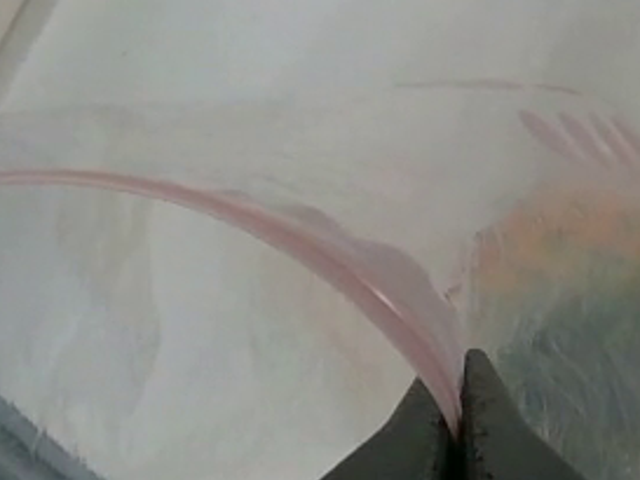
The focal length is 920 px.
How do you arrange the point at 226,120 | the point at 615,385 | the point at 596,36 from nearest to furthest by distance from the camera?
the point at 615,385, the point at 596,36, the point at 226,120

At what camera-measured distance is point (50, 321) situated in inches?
21.21

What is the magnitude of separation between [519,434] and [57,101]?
0.48 m

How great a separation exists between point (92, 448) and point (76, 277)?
0.10m

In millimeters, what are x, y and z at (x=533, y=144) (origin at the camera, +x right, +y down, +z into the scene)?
(100, -45, 424)

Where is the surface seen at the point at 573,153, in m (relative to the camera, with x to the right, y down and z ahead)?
(0.117, -0.040, 0.416)

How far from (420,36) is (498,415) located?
0.38 meters

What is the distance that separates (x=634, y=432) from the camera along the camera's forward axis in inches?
14.81

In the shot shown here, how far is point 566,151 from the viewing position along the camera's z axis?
1.368 feet

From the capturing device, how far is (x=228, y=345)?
1.615ft

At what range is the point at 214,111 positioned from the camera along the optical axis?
1.657 feet

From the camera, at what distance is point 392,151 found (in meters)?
0.45

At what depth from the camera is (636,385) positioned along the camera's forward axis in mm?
381

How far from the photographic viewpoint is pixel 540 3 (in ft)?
1.46

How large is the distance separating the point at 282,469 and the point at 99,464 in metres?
0.11

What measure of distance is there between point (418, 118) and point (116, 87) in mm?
181

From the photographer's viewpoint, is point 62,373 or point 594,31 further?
point 62,373

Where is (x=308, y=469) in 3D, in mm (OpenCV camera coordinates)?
(-6, 116, 461)

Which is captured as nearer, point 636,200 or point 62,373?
point 636,200

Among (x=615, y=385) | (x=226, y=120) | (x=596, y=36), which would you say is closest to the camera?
(x=615, y=385)

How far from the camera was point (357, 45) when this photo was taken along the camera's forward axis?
1.580 feet

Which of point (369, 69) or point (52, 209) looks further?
point (52, 209)

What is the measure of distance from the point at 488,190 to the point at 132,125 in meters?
0.20
